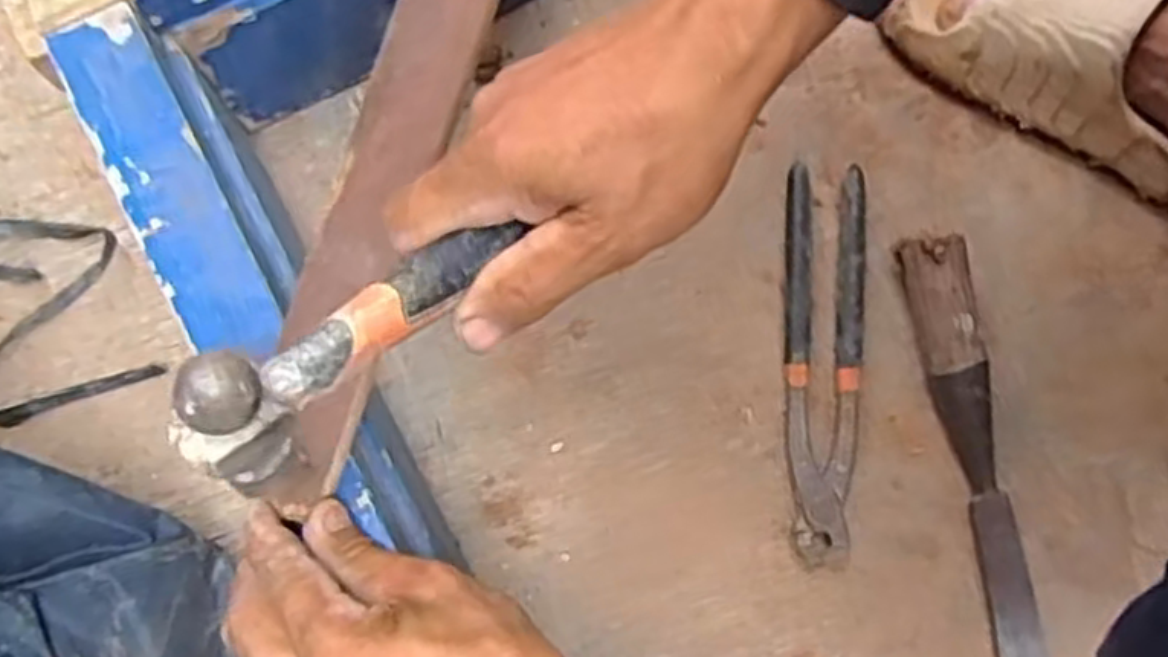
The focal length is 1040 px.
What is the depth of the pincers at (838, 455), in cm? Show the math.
Edge pixels: (808, 168), (805, 565)
True size ≈ 21.9 cm
Apparent size = √((808 − 805)² + (565 − 168)²) = 397 px
Depth = focal length × true size / apparent size = 1040 × 21.9 / 397 = 57.4 cm
